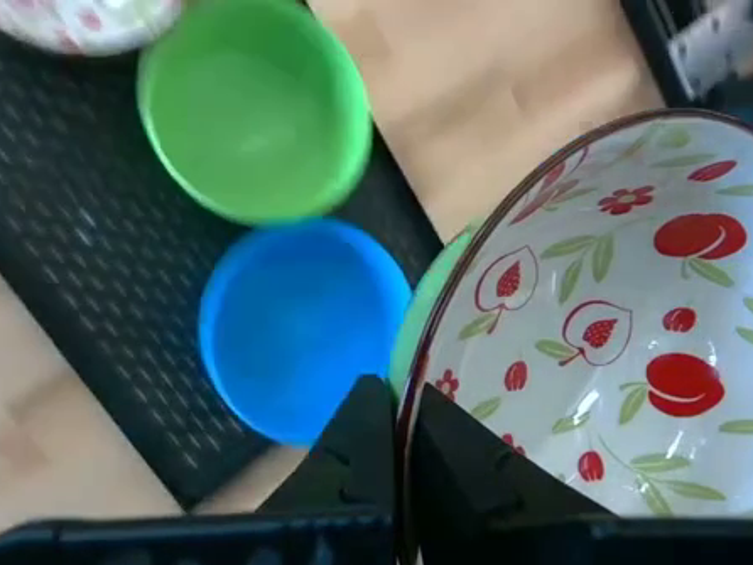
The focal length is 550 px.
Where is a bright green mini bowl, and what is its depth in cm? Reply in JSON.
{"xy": [254, 98], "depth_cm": 32.6}
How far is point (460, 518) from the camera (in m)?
0.067
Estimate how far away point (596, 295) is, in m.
0.144
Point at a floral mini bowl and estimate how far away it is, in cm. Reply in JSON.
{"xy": [640, 336], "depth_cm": 14.9}
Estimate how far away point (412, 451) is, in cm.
8.7
